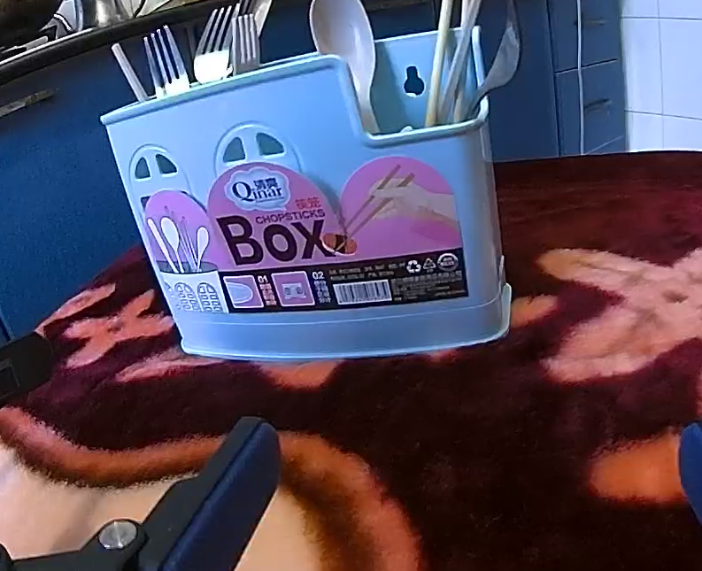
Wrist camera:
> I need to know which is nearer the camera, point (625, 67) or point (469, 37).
Point (469, 37)
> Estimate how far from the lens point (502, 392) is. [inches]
8.0 in
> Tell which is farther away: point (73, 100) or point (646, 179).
Point (73, 100)
